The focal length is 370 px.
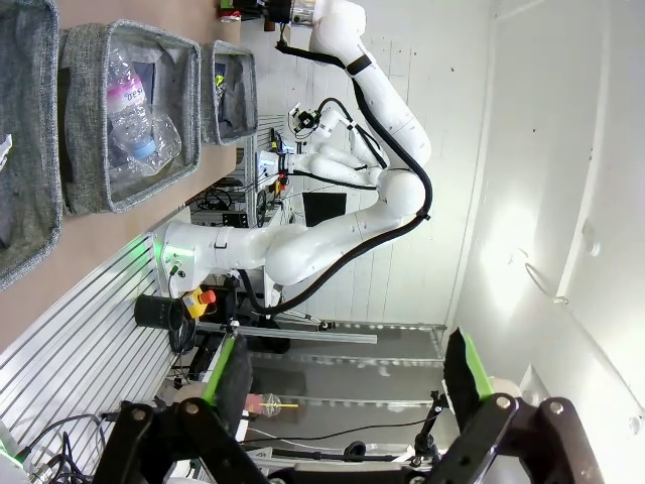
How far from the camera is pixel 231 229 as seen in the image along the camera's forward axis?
95.6 centimetres

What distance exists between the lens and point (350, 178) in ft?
7.056

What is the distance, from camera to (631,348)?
1293mm

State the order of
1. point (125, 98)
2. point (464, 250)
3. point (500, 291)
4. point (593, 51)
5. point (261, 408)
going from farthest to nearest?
point (464, 250) → point (500, 291) → point (593, 51) → point (261, 408) → point (125, 98)

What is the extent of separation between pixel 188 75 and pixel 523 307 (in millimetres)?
2674

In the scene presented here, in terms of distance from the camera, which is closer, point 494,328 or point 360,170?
point 360,170

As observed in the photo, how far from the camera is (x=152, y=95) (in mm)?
523

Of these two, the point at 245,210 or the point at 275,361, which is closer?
the point at 245,210

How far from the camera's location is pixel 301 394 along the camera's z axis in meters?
3.041

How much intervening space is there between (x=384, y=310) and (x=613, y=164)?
295.9 centimetres

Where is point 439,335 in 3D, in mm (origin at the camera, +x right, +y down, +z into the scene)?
(1320, 999, 4008)

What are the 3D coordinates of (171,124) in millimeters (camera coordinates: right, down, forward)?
(-263, -213, 563)

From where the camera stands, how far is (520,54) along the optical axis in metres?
2.460

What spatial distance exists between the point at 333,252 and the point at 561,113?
2.117m

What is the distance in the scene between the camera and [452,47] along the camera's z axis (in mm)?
3002

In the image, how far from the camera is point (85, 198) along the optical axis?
345mm

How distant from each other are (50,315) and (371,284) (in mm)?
3634

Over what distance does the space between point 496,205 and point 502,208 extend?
0.108 m

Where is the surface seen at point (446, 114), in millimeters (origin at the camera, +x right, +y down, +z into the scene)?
(1175, -1301, 3247)

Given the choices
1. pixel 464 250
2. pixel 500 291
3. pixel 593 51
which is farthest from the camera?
pixel 464 250

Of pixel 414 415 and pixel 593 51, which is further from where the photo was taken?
pixel 414 415

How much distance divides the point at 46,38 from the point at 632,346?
215.1cm

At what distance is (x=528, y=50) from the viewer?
7.630ft
